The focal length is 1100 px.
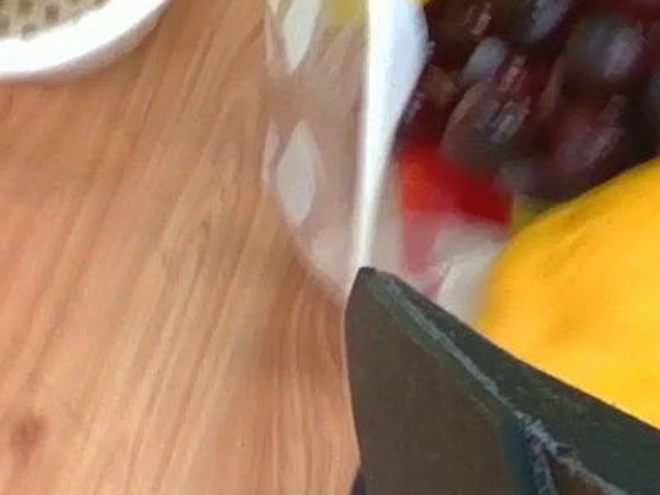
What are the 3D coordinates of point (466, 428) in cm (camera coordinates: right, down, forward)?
(1.2, 1.6, 10.6)

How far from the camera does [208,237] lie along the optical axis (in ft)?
1.345

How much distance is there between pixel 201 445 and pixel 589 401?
0.303m

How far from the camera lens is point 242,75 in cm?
42.0

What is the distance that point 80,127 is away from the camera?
415 millimetres

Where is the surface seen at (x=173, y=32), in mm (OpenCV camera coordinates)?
(-62, -84, 422)

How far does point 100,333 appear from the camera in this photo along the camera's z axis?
0.403 metres

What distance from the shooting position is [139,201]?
16.20 inches

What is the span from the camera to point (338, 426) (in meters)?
0.400

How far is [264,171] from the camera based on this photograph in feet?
1.356

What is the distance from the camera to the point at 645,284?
0.224m

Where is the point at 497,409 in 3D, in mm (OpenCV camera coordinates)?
(14, 14, 103)

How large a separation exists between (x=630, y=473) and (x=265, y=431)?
316 mm

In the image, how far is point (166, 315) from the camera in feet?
1.329
